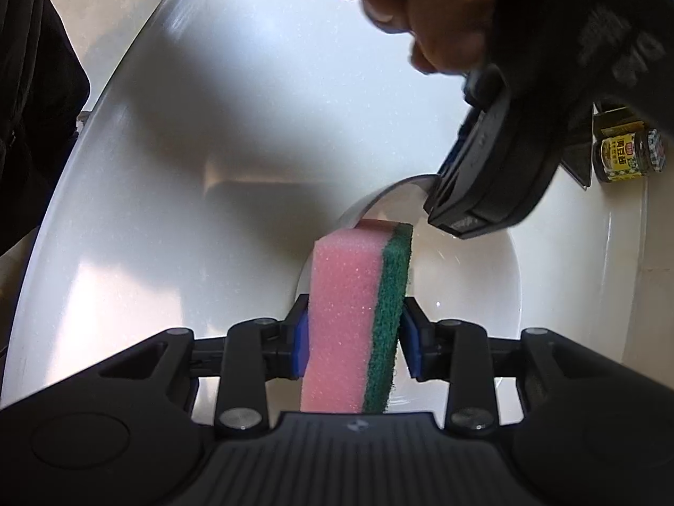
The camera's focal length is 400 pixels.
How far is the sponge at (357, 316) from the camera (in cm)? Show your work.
Real span ≈ 2.8 cm
Endpoints: (308, 313), (399, 320)
Span in the image = sqrt((399 - 308)^2 + (320 - 313)^2) = 91 px
Depth = focal length * real span / span in the image = 400 * 2.8 / 91 = 12.3 cm
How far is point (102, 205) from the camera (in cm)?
19.1
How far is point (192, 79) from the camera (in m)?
0.222
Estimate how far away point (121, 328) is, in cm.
19.0
